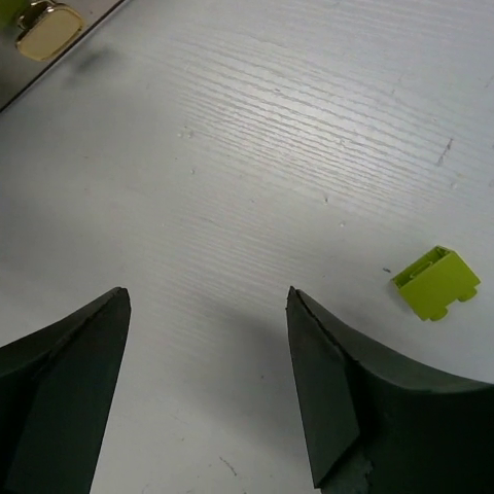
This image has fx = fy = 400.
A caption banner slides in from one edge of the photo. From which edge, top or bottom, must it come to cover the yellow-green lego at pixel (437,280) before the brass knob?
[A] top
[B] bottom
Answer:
B
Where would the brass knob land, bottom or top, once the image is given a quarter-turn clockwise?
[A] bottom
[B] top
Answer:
B
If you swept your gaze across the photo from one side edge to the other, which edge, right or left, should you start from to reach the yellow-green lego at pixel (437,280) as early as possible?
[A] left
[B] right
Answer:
B
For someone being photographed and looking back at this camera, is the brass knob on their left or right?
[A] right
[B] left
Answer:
A
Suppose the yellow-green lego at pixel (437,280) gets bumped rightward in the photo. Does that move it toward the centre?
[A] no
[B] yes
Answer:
A
